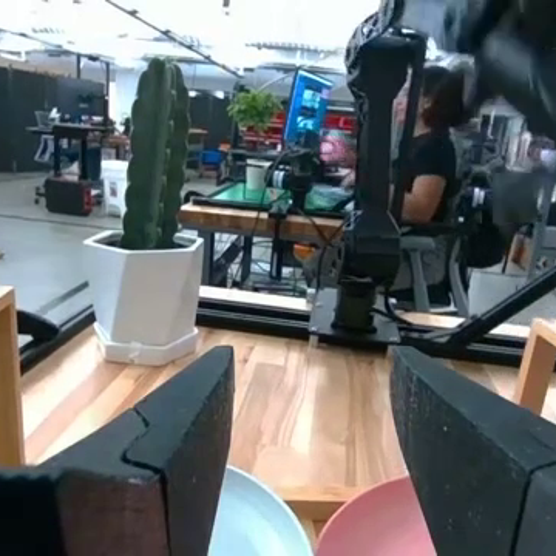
remaining stroke from the jaw tips to the plate @ x=258, y=530	160mm
the plate @ x=258, y=530 offset above or below gripper aim (wrist camera)	215mm down
gripper lateral delta to the plate @ x=258, y=530	21mm to the left
